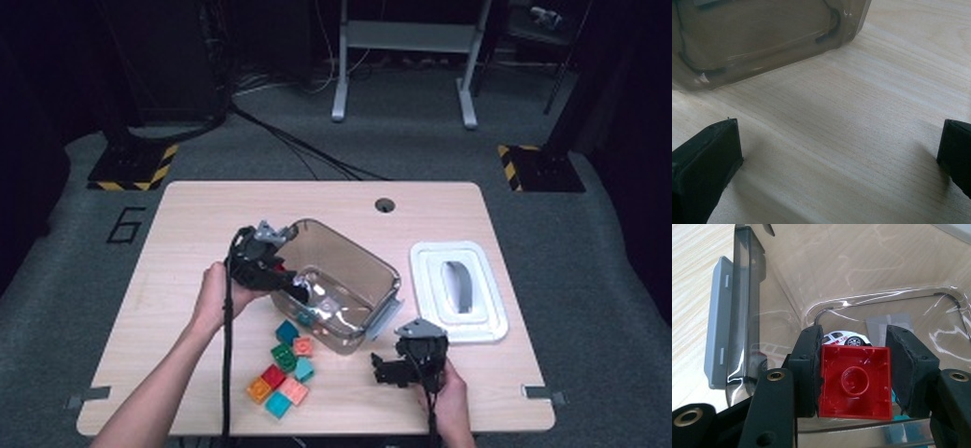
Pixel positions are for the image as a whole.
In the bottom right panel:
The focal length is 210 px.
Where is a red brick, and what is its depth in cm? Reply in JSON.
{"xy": [854, 384], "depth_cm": 9.3}
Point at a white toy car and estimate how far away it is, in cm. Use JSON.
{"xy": [847, 338], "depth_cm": 18.8}
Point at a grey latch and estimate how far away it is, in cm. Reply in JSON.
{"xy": [719, 322], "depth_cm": 12.5}
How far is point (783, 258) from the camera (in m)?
0.18
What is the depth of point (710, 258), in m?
0.29
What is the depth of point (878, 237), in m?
0.29
